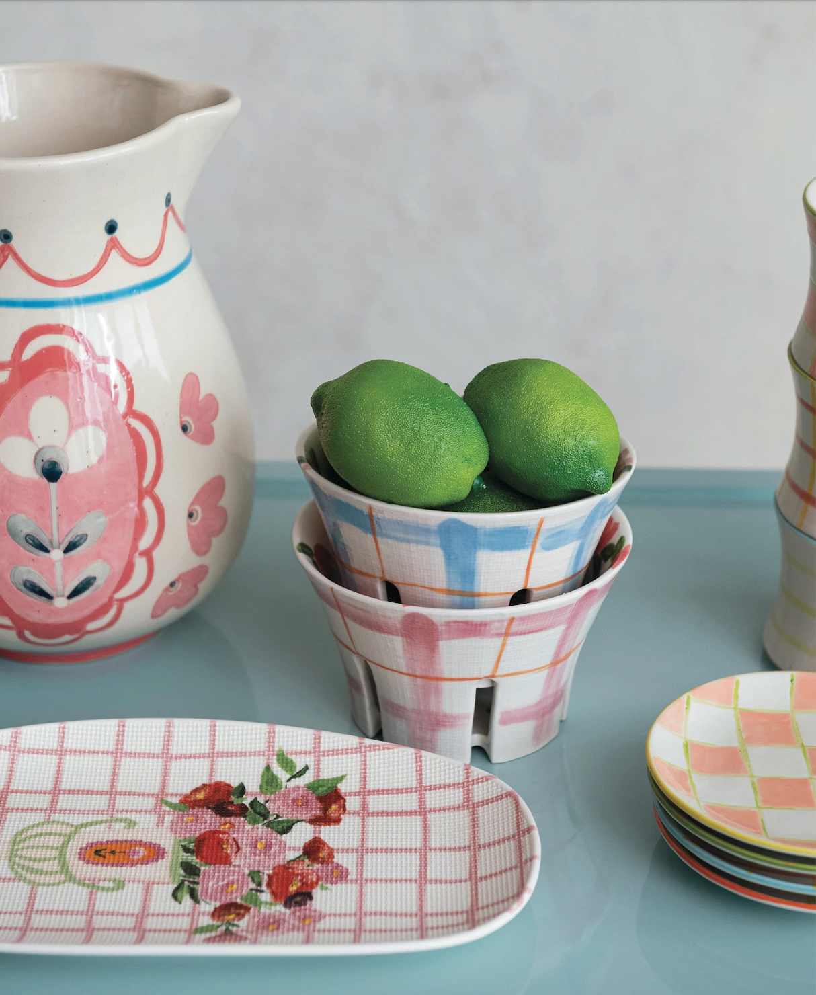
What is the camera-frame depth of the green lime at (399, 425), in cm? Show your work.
Edges: (318, 437), (485, 437)
Actual size across the line of sight ≈ 5.4 cm
Apparent size = 485 - 318 = 167 px
Focal length ≈ 2300 px
Distance from the camera = focal length * actual size / apparent size = 2300 * 5.4 / 167 = 74.4 cm
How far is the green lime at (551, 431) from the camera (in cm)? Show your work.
Edges: (479, 425), (617, 425)
Actual size across the line of sight ≈ 4.6 cm
Apparent size = 617 - 479 = 138 px
Distance from the camera = focal length * actual size / apparent size = 2300 * 4.6 / 138 = 76.7 cm
